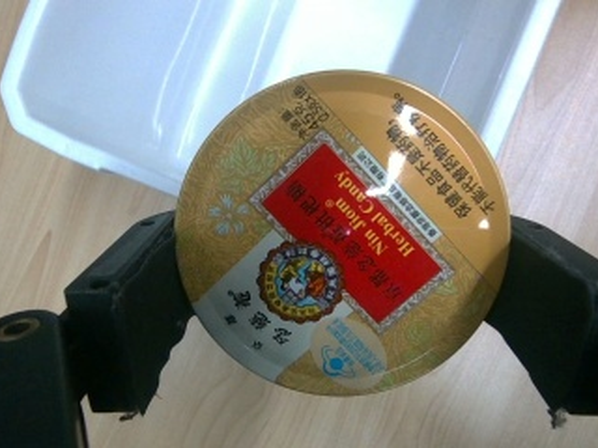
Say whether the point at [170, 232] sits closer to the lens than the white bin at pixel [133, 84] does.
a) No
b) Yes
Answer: b
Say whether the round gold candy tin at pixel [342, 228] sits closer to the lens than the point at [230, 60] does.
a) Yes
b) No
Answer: a
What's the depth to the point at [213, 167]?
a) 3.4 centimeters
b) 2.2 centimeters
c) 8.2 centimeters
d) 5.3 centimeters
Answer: c
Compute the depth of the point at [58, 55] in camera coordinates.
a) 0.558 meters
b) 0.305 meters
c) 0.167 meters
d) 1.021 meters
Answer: c
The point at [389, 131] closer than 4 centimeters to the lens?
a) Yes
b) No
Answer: b
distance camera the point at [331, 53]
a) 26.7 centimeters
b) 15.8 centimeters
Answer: a
